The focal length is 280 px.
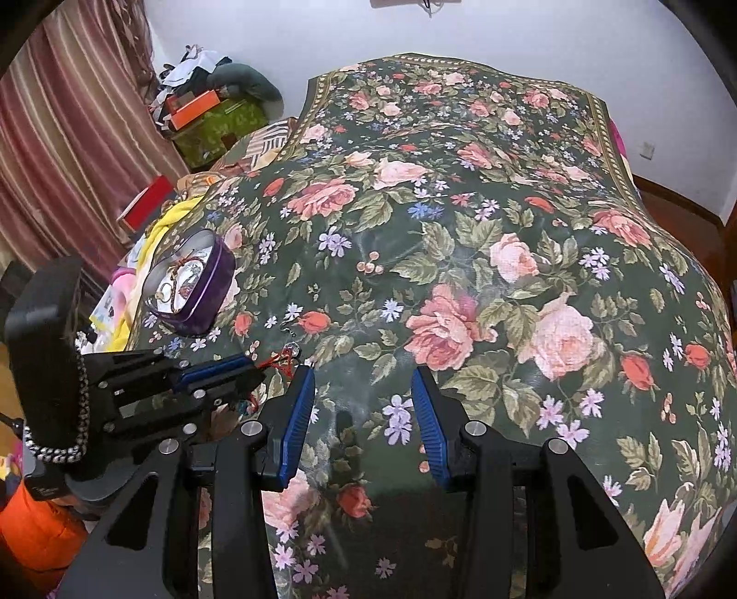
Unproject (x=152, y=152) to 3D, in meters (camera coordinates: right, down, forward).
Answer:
(-1.272, -0.935, 1.206)

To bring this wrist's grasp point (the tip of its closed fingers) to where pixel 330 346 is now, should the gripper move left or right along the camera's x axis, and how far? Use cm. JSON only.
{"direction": "left", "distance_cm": 2.0}

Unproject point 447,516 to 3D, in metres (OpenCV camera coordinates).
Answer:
(0.036, 0.086, 0.088)

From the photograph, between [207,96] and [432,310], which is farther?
[207,96]

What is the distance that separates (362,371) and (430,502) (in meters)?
0.089

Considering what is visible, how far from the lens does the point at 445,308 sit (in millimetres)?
172

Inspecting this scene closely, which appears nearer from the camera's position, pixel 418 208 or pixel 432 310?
pixel 432 310

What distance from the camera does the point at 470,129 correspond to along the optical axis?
1.190 feet

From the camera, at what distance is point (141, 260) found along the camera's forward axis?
44.7 centimetres

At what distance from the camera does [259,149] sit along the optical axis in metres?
0.928

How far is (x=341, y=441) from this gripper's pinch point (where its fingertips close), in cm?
4.5

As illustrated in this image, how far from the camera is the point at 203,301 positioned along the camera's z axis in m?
0.209

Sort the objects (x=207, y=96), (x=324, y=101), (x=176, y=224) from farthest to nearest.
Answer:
(x=207, y=96), (x=324, y=101), (x=176, y=224)

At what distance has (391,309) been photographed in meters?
0.185

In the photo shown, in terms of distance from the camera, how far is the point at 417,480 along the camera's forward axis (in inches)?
4.32

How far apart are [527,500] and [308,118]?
26.50 inches

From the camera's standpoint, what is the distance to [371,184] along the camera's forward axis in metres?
0.237

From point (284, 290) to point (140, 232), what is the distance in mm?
1112

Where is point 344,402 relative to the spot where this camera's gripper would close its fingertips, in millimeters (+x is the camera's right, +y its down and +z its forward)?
(-10, 21, 31)

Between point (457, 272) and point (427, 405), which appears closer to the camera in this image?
point (427, 405)

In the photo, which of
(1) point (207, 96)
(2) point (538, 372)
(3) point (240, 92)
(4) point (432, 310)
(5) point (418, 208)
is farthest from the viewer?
(3) point (240, 92)

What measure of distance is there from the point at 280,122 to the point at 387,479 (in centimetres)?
113.6

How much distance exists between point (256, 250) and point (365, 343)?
143 mm

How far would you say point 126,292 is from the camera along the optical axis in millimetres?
509

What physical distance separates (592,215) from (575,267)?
0.256 ft

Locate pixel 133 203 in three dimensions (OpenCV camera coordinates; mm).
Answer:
(-927, -416, 837)

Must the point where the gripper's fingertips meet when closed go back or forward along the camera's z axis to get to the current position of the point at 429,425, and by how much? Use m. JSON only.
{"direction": "back", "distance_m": 0.045}
